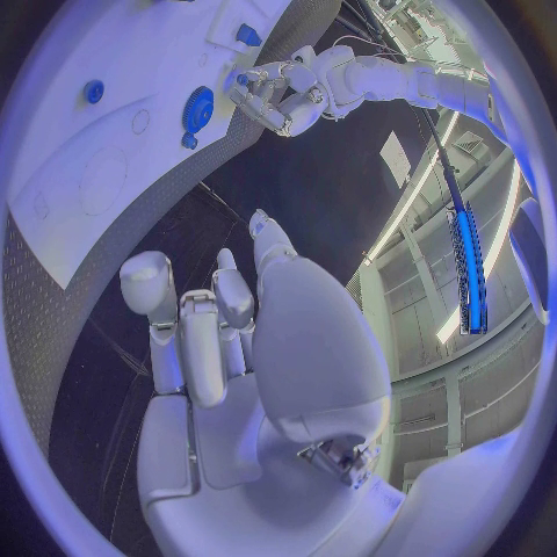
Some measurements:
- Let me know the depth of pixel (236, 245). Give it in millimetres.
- 947 millimetres
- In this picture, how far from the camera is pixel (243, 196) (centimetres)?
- 99.3 centimetres
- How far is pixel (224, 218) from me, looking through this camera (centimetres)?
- 94.1 centimetres
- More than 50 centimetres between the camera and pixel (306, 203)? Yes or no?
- Yes
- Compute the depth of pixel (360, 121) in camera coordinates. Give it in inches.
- 30.3 inches
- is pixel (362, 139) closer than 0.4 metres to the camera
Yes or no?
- No
